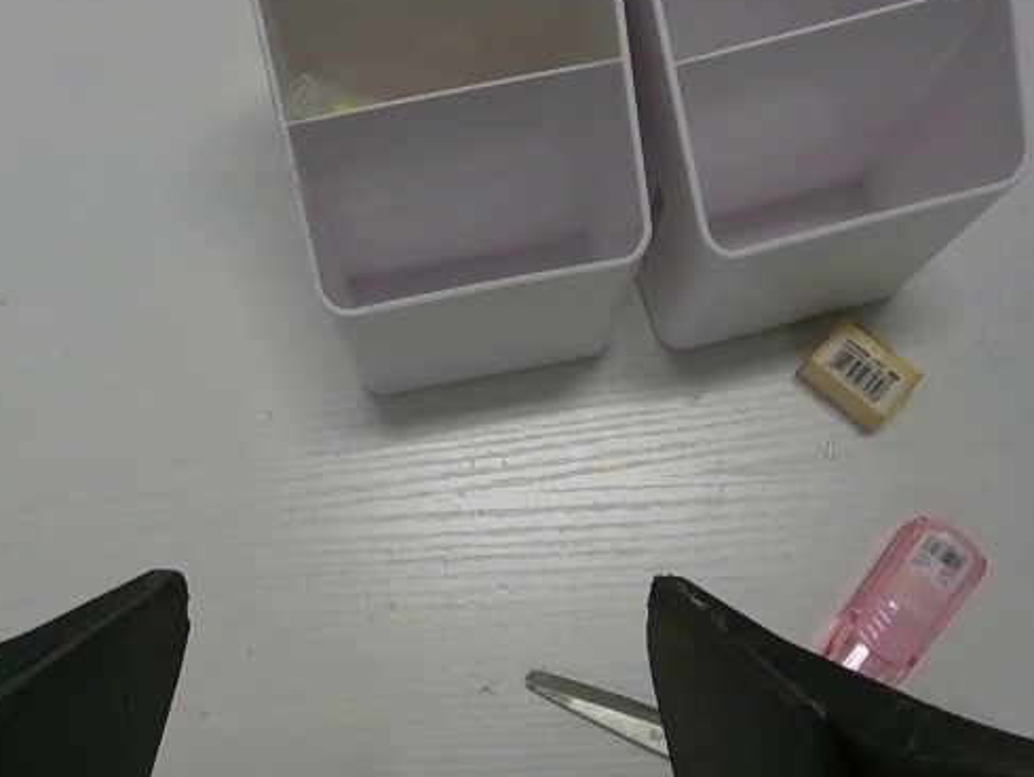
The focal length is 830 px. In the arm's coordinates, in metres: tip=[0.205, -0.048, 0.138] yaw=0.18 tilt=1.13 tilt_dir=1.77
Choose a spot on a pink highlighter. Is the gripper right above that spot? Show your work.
Pink highlighter: at (908, 598)
Spot straight below the gripper: (441, 647)
Error right in the picture ≈ 0.148 m
Error up in the picture ≈ 0.014 m
Picture right, in the arm's axes = (cos(yaw), sin(yaw)) = (cos(0.18), sin(0.18)) = (0.984, 0.179)
Picture up, in the arm's axes = (-sin(yaw), cos(yaw)) = (-0.179, 0.984)
Move = error right * picture right + error up * picture up = 0.148 * (0.984, 0.179) + 0.014 * (-0.179, 0.984) = (0.143, 0.040) m
Target = tip + move = (0.205, -0.048) + (0.143, 0.040) = (0.348, -0.008) m
Length of the move = sqrt(0.143^2 + 0.040^2) = 0.148 m
Lined up (within 0.02 m)? 0.148 >= 0.02, so no
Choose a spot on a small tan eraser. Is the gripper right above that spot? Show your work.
Small tan eraser: at (857, 372)
Spot straight below the gripper: (441, 647)
Error right in the picture ≈ 0.140 m
Error up in the picture ≈ 0.089 m
Picture right, in the arm's axes = (cos(yaw), sin(yaw)) = (cos(0.18), sin(0.18)) = (0.984, 0.179)
Picture up, in the arm's axes = (-sin(yaw), cos(yaw)) = (-0.179, 0.984)
Move = error right * picture right + error up * picture up = 0.140 * (0.984, 0.179) + 0.089 * (-0.179, 0.984) = (0.122, 0.113) m
Target = tip + move = (0.205, -0.048) + (0.122, 0.113) = (0.327, 0.065) m
Length of the move = sqrt(0.122^2 + 0.113^2) = 0.166 m
Lined up (within 0.02 m)? 0.166 >= 0.02, so no
